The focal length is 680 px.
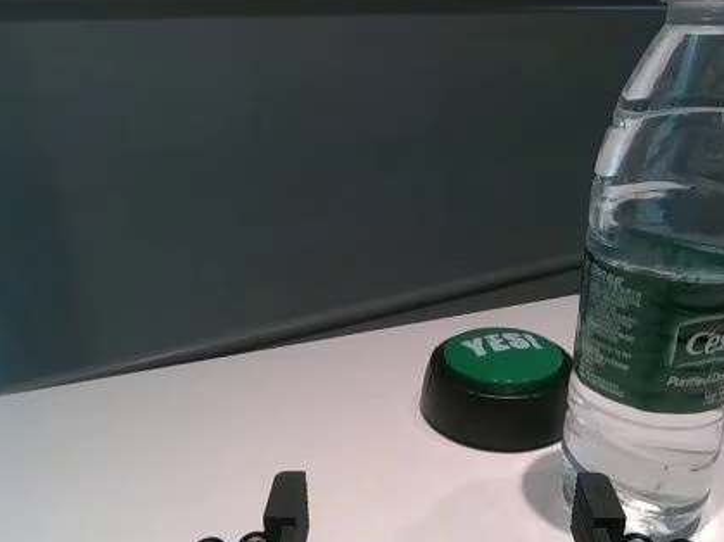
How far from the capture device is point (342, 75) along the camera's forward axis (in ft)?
2.871

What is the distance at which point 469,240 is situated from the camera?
1.051 metres

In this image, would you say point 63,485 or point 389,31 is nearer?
point 63,485

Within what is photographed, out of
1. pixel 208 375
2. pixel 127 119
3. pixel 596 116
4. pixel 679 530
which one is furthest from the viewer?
pixel 596 116

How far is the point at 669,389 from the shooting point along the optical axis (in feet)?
0.764

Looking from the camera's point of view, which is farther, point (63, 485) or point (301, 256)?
point (301, 256)

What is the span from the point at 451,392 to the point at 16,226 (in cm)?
63.1

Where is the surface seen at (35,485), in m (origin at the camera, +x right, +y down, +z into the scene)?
(-0.157, 0.104, 0.328)

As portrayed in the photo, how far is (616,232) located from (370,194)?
0.729 metres

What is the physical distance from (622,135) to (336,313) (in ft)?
1.919

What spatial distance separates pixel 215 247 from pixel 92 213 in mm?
150

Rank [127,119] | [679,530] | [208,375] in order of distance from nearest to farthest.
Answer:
1. [679,530]
2. [208,375]
3. [127,119]

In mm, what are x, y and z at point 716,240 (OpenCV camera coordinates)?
(115, -10, 214)

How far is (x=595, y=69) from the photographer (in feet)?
3.372

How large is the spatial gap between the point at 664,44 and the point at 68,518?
0.310 meters

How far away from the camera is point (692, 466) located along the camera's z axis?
244mm

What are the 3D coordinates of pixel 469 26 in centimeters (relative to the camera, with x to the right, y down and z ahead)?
(14.4, -32.4, 91.5)

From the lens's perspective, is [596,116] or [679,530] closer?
[679,530]

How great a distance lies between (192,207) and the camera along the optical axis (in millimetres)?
859

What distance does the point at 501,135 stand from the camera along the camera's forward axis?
100.3 centimetres

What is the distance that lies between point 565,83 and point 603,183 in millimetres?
846

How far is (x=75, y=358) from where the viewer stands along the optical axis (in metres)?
0.864

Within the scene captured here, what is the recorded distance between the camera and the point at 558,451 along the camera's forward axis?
33.0 centimetres
